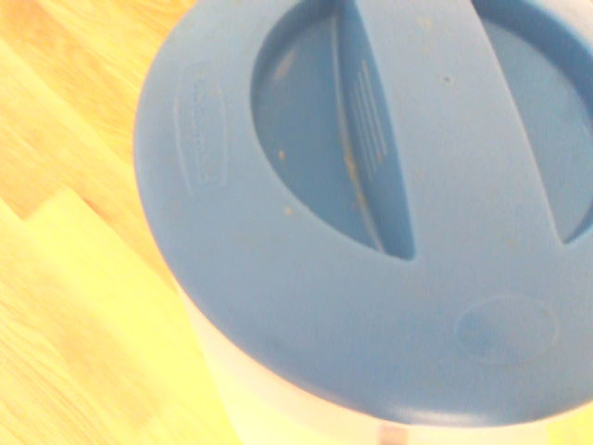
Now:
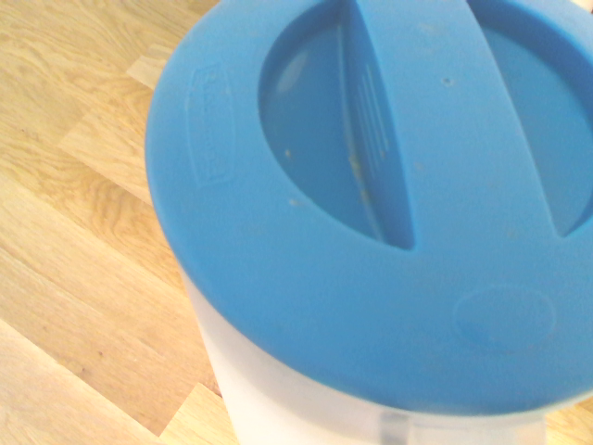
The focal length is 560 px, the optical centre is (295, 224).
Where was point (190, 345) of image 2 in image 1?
[70, 154]
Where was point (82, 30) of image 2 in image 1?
out of view
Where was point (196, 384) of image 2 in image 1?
[69, 188]
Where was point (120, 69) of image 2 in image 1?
out of view
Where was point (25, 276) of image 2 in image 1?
out of view
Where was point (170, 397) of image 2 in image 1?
[43, 193]
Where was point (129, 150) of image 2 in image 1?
out of view
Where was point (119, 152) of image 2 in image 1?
out of view
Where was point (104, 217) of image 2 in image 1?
[18, 26]
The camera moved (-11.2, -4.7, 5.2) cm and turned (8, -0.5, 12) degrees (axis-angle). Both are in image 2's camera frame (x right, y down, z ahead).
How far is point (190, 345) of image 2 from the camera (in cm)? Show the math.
Match in image 1: (70, 154)
Lens distortion: small
With the camera's turn undone = (70, 154) rotated by (-8, 0.5, -12) degrees = (75, 280)
Disparity in x = 75 - 190 = -115 px
Pixels from centre = 75 - 295 = -220 px
Depth = (focal length · move right - pixels from centre · move ahead) / disparity = (560 · (-11.2) - (-220) · 5.2) / (-115) = (-6272 - (-1144)) / (-115) = -5128 / (-115) = 44.6 cm
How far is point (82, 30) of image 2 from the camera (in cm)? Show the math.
Match in image 1: out of view, so can't triangulate
Depth ≈ 57.8 cm
